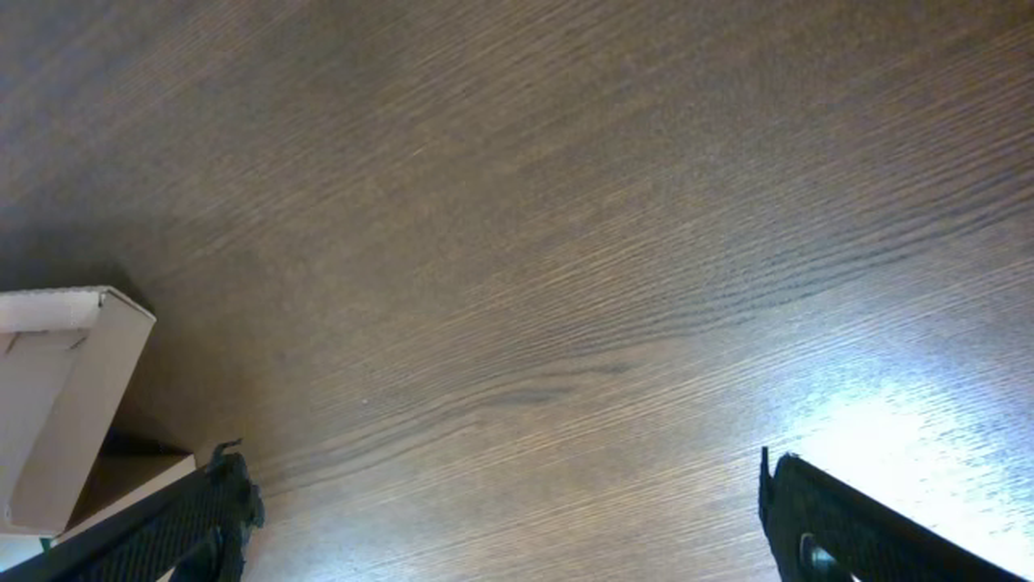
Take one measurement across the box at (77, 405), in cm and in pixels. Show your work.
True span ≈ 13.2 cm
Edge pixels: (77, 288), (77, 497)
Span in the image = 497 - 288 = 209 px
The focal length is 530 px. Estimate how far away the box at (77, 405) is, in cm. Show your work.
Depth = focal length · true span / span in the image = 530 · 13.2 / 209 = 33.5 cm
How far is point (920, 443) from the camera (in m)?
0.29
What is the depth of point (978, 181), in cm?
26.5
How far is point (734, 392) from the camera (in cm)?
30.5
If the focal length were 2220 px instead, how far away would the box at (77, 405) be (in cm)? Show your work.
Depth = focal length · true span / span in the image = 2220 · 13.2 / 209 = 140.2 cm
